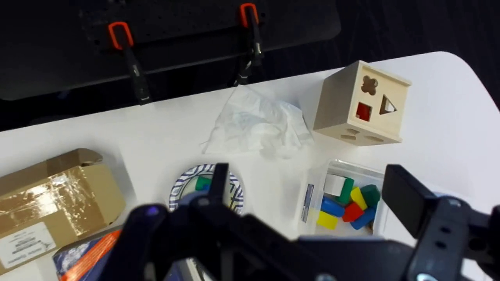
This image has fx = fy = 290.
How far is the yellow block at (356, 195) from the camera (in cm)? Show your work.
Physical size ~ 5.8 cm
Opposite edges: (353, 188), (362, 209)
Apparent size = sqrt((362 - 353)**2 + (209 - 188)**2) = 23 px
Depth = focal length * physical size / apparent size = 290 * 5.8 / 23 = 73.1 cm
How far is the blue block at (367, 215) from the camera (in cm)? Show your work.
Physical size ~ 7.2 cm
Opposite edges: (353, 228), (375, 209)
Apparent size = sqrt((375 - 353)**2 + (228 - 209)**2) = 29 px
Depth = focal length * physical size / apparent size = 290 * 7.2 / 29 = 72.0 cm
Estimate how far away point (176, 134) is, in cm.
62.0
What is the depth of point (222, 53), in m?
0.51
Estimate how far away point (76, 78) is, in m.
0.45
